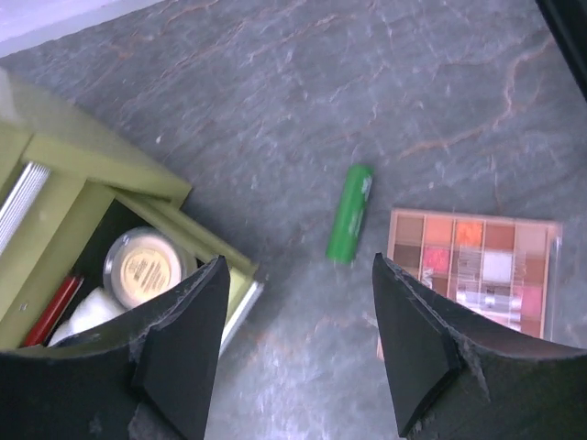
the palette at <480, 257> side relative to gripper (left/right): right
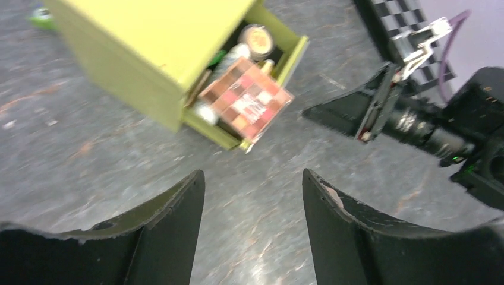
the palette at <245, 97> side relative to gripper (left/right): left
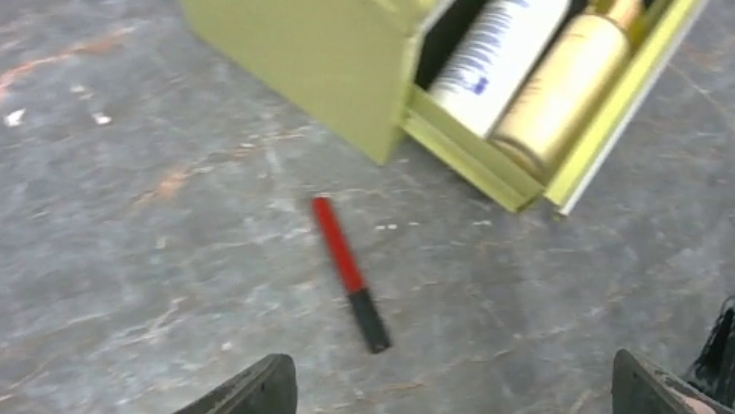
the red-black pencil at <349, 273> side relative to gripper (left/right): left
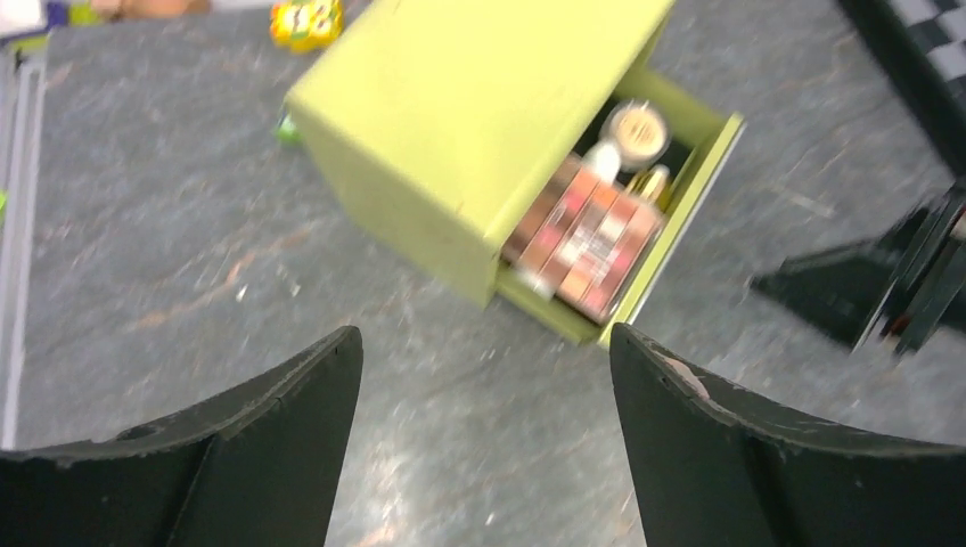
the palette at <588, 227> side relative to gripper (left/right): right
